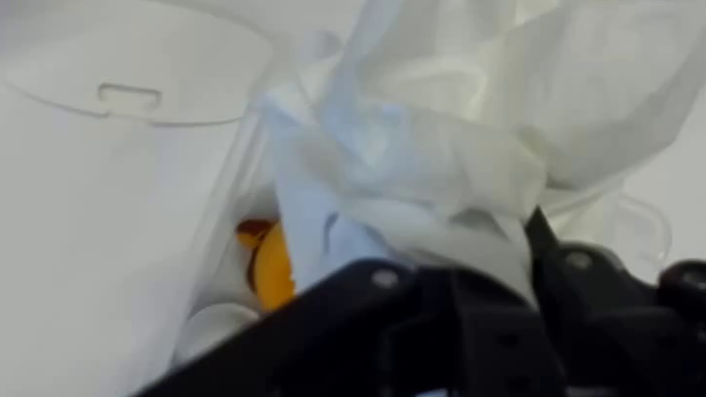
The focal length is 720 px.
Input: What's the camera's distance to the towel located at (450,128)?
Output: 14 centimeters
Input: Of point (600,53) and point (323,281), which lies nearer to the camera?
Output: Point (323,281)
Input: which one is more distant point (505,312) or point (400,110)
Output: Point (400,110)
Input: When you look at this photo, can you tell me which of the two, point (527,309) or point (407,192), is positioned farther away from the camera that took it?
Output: Point (407,192)
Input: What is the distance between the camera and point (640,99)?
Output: 14 centimeters
